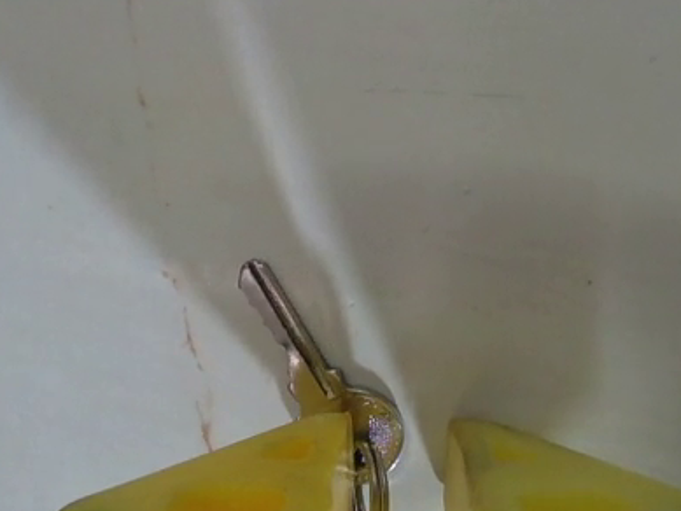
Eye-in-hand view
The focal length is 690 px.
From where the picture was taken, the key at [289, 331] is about 9.3 centimeters away.
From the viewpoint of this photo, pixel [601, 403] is 8.3 centimeters away.
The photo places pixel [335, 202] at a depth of 8.6 centimeters.
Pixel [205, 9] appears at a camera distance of 8.3 centimeters.
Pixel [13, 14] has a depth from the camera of 9.2 centimeters.
